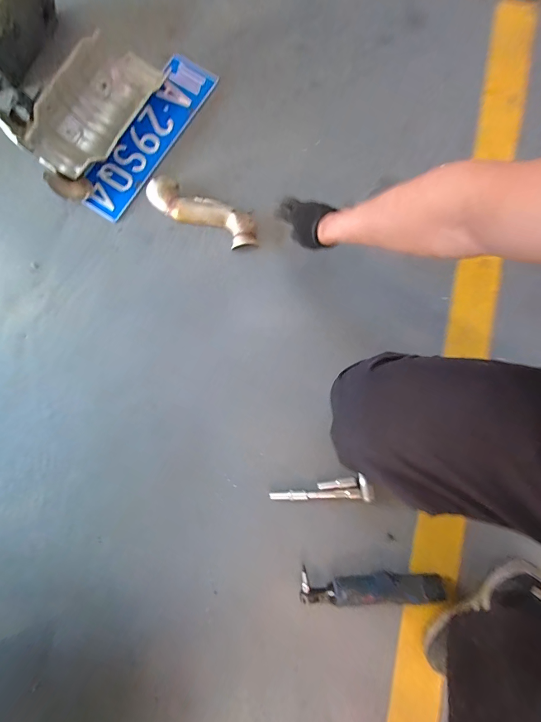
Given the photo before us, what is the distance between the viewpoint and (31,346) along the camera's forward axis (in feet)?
2.410

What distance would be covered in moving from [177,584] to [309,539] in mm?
296

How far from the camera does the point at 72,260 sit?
758mm

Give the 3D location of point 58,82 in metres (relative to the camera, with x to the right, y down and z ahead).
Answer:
(-0.462, -0.607, 0.700)

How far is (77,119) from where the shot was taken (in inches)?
29.45

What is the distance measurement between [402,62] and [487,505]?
0.988 m

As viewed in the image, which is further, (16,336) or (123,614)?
(16,336)

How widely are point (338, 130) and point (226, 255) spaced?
1.351 feet

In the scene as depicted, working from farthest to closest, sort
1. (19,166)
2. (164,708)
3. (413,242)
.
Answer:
(19,166), (164,708), (413,242)

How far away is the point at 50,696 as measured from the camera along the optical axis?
0.631 m

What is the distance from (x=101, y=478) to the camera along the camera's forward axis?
0.707 metres

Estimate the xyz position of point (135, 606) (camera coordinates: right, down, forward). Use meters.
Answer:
(-0.280, 0.510, 0.669)

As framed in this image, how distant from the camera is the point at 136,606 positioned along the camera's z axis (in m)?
0.670

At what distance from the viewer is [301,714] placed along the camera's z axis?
637 mm

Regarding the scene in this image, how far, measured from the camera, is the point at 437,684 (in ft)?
2.039

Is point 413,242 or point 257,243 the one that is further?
point 257,243

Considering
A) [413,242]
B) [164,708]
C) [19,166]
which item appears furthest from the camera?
[19,166]

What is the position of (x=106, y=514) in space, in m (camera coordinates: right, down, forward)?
(-0.353, 0.332, 0.695)

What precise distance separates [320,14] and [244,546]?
1219mm

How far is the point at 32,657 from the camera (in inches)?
25.36

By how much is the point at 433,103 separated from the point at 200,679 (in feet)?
4.461

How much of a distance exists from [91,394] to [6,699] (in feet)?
2.007

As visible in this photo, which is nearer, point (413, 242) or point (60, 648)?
point (413, 242)
